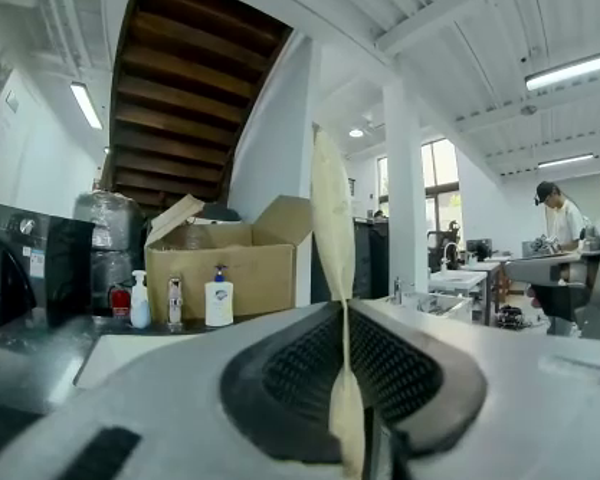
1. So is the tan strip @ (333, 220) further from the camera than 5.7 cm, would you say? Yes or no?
yes
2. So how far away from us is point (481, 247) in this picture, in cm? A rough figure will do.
roughly 439 cm
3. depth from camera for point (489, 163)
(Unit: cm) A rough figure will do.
roughly 339 cm
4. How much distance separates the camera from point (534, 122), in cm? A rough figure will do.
roughly 187 cm
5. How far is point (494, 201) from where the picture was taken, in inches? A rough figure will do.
roughly 164 in
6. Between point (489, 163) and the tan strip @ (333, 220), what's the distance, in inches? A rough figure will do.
roughly 214 in
